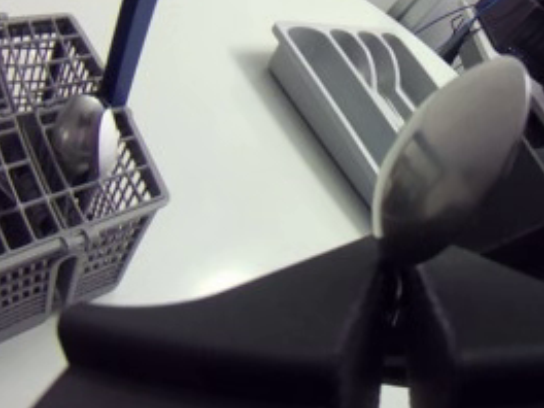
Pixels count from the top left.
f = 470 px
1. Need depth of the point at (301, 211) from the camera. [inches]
roughly 18.1 inches
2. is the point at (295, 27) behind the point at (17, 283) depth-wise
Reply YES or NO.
YES
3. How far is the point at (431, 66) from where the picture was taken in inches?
roughly 33.4 inches
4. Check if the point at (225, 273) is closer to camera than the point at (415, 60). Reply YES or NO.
YES
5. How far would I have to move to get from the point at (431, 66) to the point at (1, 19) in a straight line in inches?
roughly 31.4 inches
